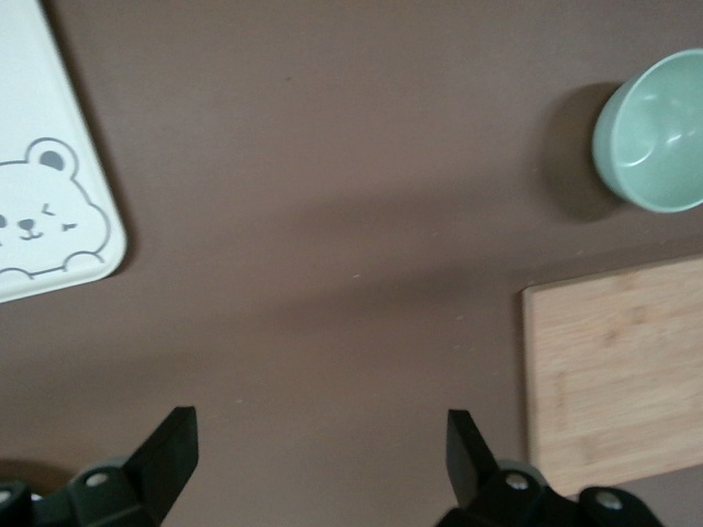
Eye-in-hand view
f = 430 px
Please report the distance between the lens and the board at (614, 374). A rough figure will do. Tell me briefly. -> I'd estimate 42 cm.
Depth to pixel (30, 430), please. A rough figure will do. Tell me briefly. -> Depth: 37 cm.
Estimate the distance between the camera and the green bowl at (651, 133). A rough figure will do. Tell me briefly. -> I'd say 37 cm.
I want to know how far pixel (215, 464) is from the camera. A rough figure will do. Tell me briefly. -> I'd estimate 40 cm.
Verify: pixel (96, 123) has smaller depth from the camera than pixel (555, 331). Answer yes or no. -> Yes
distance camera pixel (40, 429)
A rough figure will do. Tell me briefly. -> Estimated at 37 cm.
